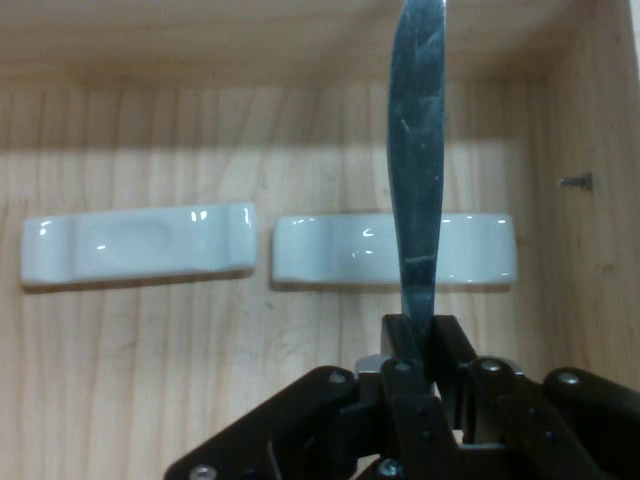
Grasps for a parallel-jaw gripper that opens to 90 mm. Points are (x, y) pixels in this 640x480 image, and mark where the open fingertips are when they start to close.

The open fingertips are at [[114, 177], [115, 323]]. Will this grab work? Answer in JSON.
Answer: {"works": true}

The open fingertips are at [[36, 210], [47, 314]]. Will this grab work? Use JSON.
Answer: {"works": false, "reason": "off_balance"}

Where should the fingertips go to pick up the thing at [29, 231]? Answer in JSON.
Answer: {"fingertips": [[143, 192], [143, 302]]}

